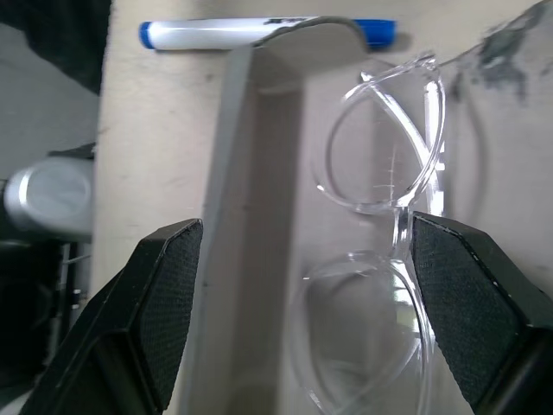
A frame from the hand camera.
> distance camera the spot at pixel (130, 160)
It's roughly 17.7 centimeters from the lens.
> distance camera the spot at pixel (97, 245)
It's roughly 17.3 centimeters from the lens.
> distance camera the spot at pixel (320, 137)
It's roughly 14.1 centimeters from the lens.
> distance camera the spot at pixel (385, 172)
It's roughly 13.0 centimeters from the lens.
> distance camera the spot at pixel (40, 332)
It's roughly 33.2 centimeters from the lens.
> distance camera the spot at pixel (245, 220)
It's roughly 14.2 centimeters from the lens.
> If I drew a straight line from the spot at pixel (97, 245) to the spot at pixel (40, 332), how long would it be?
Roughly 23.7 centimeters.
> Estimate the distance that separates the spot at pixel (385, 172) and the spot at pixel (245, 220).
The distance is about 5.9 centimeters.
